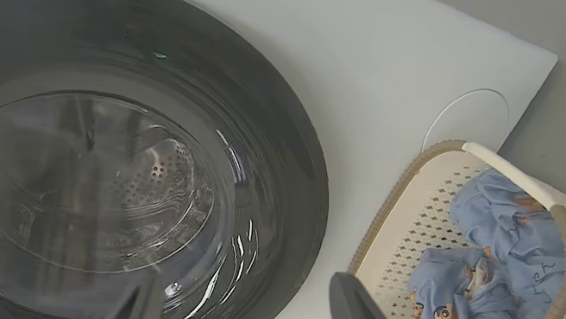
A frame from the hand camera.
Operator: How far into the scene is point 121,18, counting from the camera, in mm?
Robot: about 325 mm
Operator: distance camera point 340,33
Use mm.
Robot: about 431 mm
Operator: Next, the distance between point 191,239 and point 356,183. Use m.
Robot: about 0.218 m
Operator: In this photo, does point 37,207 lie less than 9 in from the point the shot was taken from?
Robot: no
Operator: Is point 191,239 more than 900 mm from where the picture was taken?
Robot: no
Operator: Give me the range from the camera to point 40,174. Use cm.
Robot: about 43.6 cm
